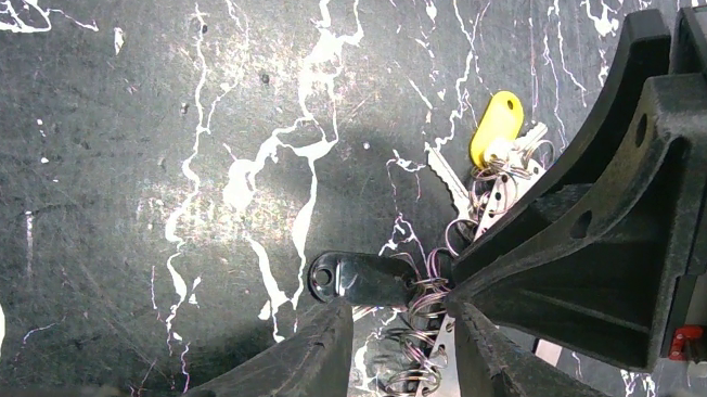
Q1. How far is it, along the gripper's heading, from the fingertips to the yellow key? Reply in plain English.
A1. Estimated 130 millimeters.

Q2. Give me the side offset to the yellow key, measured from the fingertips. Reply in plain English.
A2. Looks like 52 millimeters right.

